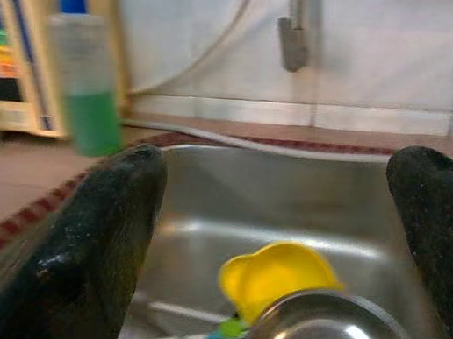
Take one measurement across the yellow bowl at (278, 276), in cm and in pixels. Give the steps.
Actual span: about 11.3 cm
Opposite edges: (227, 296), (324, 259)
Span in pixels = sqrt((324 - 227)^2 + (296 - 259)^2) = 104 px
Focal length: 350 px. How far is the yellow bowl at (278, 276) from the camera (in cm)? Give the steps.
Distance from the camera = focal length * actual span / span in pixels = 350 * 11.3 / 104 = 38.0 cm
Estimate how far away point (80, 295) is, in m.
0.057
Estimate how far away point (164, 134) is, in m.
0.521
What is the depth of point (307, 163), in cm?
46.4
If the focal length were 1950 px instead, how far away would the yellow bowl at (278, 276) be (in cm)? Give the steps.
Distance from the camera = focal length * actual span / span in pixels = 1950 * 11.3 / 104 = 211.9 cm
